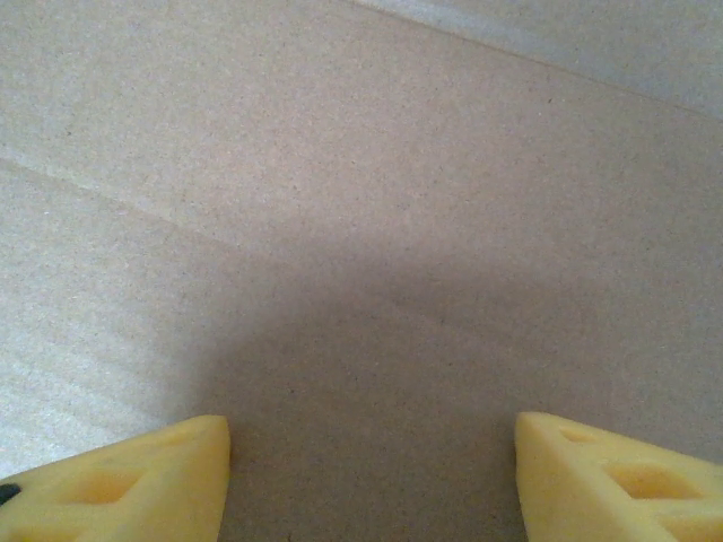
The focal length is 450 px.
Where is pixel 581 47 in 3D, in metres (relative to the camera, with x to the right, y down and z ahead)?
(0.054, -0.056, 0.109)

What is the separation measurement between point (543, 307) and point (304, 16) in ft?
0.303

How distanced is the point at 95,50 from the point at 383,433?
4.62 inches

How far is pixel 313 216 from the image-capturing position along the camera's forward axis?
103mm

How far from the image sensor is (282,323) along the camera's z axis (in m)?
0.099

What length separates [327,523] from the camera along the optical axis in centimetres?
9.2

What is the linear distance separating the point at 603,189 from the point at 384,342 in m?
0.062

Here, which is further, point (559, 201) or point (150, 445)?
point (559, 201)

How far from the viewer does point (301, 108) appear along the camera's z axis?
0.108 metres

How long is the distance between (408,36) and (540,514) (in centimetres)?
10.9

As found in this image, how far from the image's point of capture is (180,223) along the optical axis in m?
0.104

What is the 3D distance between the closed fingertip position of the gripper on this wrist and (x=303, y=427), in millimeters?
15

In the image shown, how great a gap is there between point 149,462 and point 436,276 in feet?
0.216

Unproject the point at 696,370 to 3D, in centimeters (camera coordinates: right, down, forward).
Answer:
(7.2, 2.0, 9.5)

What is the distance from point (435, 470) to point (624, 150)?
8.5cm

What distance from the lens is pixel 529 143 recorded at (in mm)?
105

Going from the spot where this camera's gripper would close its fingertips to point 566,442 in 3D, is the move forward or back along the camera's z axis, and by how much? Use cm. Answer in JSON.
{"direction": "back", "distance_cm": 1.8}

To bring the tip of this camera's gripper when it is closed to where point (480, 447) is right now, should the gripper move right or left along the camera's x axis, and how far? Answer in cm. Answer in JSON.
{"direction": "right", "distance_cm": 2.3}

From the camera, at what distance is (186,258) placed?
10.2 cm

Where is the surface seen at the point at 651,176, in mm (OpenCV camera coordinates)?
(67, -23, 103)

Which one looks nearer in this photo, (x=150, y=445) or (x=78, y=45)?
(x=150, y=445)

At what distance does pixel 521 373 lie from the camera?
9.6 centimetres

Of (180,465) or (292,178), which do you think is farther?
(292,178)

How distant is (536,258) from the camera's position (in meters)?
0.100

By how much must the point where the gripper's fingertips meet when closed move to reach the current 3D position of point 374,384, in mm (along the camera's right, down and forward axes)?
(1, -11, 3)
